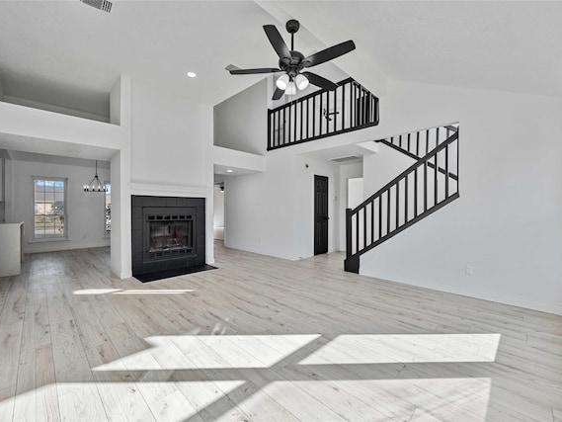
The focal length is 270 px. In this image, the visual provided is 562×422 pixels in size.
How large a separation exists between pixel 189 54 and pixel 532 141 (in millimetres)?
4645

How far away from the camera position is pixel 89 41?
3514 millimetres

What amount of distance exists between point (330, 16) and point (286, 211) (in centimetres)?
413

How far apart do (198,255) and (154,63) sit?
3506mm

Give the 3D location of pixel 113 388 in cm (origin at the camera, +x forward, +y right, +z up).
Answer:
(177, -112, -118)

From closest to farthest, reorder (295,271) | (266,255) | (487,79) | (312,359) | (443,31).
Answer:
(312,359)
(443,31)
(487,79)
(295,271)
(266,255)

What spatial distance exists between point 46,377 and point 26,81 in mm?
5108

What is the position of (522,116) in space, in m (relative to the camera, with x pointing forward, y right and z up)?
(3.49, 2.97, 1.17)

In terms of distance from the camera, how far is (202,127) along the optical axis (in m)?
5.58

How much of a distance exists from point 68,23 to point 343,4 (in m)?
3.20

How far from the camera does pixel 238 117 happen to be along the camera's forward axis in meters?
7.99

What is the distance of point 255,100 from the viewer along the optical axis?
7517 millimetres

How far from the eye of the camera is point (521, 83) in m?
3.20

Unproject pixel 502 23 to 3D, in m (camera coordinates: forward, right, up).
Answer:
(2.28, 1.77, 1.51)

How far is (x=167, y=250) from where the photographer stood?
5132 mm

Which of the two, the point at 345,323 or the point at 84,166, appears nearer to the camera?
the point at 345,323

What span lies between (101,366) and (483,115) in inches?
199

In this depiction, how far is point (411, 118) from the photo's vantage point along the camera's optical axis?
4.36 m

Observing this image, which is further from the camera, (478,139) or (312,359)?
(478,139)

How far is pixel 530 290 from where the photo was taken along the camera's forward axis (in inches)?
136

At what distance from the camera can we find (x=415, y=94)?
4.29 metres

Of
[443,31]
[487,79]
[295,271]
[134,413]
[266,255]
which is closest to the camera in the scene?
[134,413]
